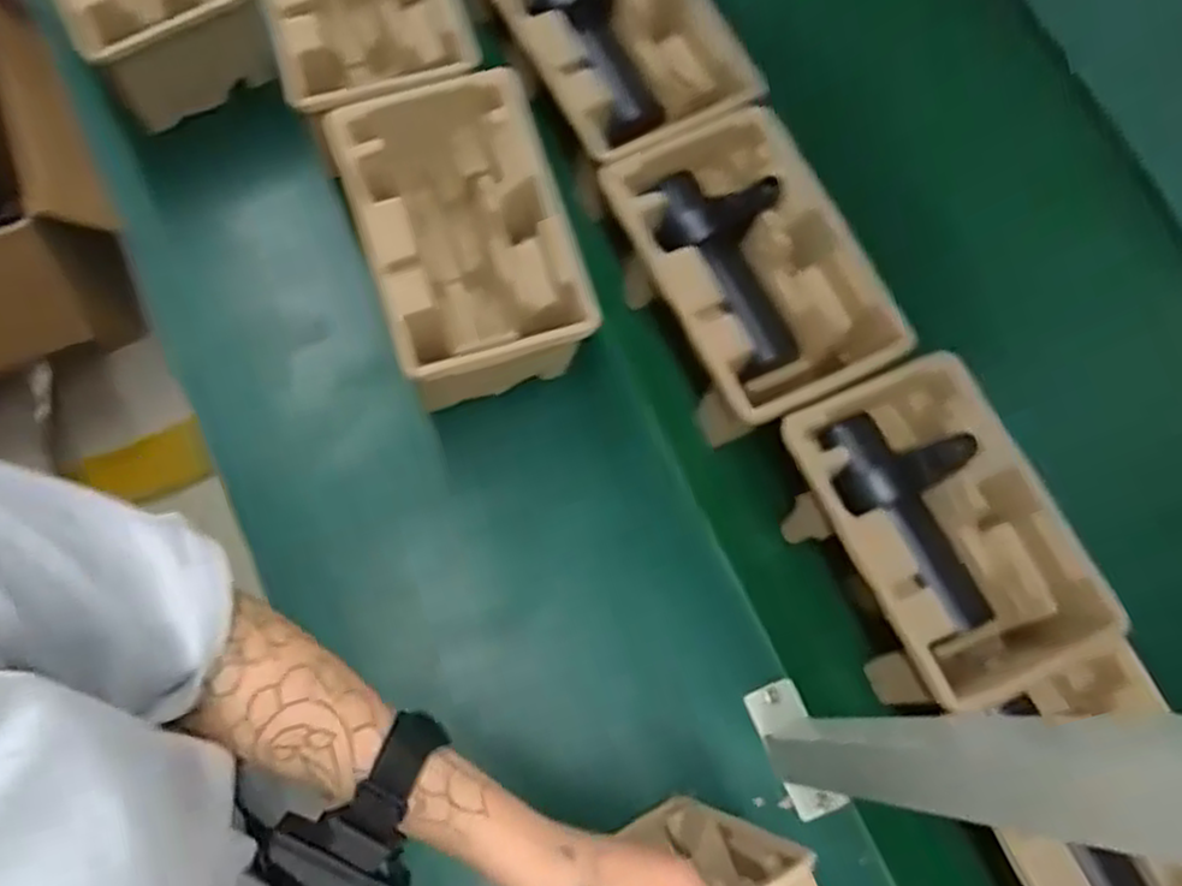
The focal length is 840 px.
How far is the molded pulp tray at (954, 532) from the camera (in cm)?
62.4
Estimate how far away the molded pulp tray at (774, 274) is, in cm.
65.6
